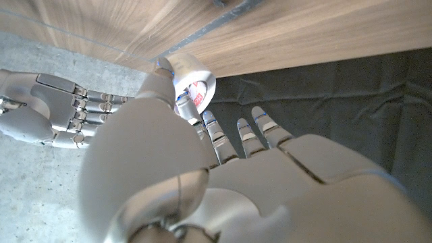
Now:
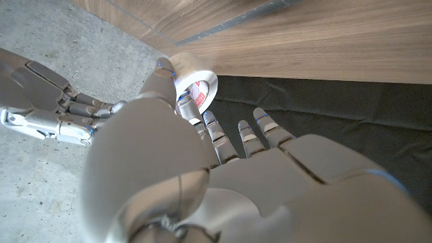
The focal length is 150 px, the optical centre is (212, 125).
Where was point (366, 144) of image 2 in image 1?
[330, 116]
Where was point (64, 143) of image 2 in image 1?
[57, 179]
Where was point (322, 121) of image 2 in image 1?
[293, 104]
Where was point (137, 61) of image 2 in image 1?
[116, 84]
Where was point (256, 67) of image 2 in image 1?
[228, 68]
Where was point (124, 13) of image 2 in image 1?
[94, 43]
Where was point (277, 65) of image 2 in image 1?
[245, 63]
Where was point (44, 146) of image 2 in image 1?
[36, 188]
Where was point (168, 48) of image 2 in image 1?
[144, 66]
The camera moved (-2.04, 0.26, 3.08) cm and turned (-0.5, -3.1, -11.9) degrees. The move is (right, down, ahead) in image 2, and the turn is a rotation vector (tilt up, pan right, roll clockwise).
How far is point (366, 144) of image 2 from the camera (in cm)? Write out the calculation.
In image 1: (330, 116)
Lens distortion: small
With the camera's turn undone = (330, 116) rotated by (0.5, 3.1, 11.9) degrees = (343, 141)
Disparity in x = 343 - 366 = -23 px
Pixels from centre = 343 - 212 = 131 px
Depth = (focal length * move right - pixels from centre * move ahead) / disparity = (150 * (-2.04) - 131 * 3.08) / (-23) = (-306 - 403.48) / (-23) = -709.48 / (-23) = 30.8 cm
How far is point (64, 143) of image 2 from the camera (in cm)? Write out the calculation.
In image 1: (57, 179)
Lens distortion: small
With the camera's turn undone = (57, 179) rotated by (0.5, 3.1, 11.9) degrees = (66, 144)
Disparity in x = 66 - 64 = 2 px, too small to triangulate
Depth by eye ≈ 60.3 cm
